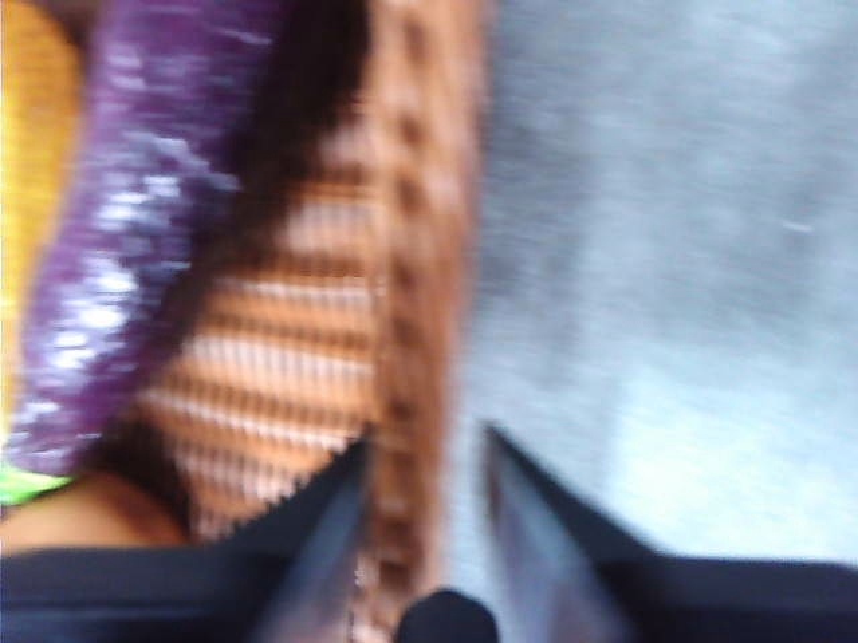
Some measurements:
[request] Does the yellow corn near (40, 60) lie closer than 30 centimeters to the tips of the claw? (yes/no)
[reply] yes
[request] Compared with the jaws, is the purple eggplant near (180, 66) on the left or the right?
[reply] left
